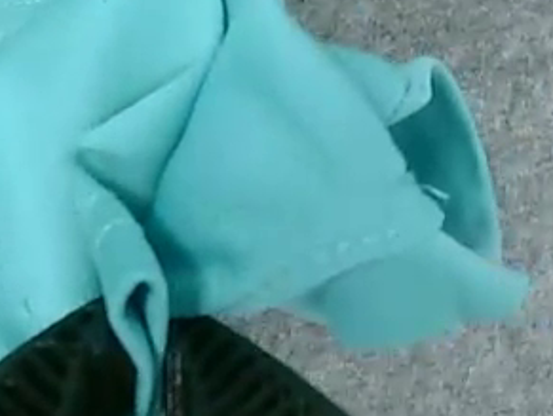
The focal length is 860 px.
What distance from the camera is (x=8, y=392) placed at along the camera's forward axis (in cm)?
10.6

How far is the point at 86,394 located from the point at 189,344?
0.02 meters

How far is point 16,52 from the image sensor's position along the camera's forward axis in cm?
15.0

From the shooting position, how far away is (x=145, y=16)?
147 mm

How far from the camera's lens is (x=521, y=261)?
24.7cm

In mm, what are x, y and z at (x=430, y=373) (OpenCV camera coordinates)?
(43, 47, 252)

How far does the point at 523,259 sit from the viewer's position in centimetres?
24.7

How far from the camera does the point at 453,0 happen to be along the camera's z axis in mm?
216

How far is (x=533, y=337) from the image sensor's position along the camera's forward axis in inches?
10.11

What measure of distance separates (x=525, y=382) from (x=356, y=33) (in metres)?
0.12

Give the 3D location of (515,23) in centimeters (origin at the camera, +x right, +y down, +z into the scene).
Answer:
(5.9, -4.6, 22.1)

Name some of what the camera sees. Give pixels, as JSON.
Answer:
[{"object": "teal shirt", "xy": [31, 202]}]

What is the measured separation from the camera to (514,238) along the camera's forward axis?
0.25 meters
